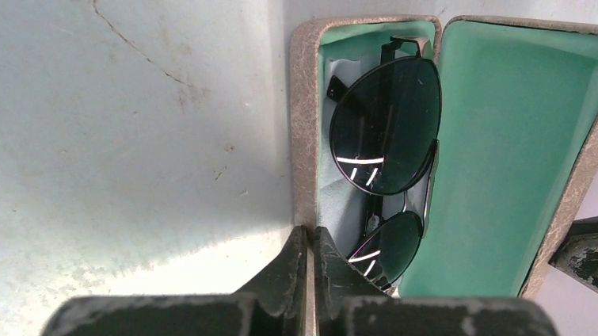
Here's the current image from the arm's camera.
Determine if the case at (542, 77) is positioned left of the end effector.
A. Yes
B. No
B. No
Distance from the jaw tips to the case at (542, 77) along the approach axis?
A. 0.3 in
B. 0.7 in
B. 0.7 in
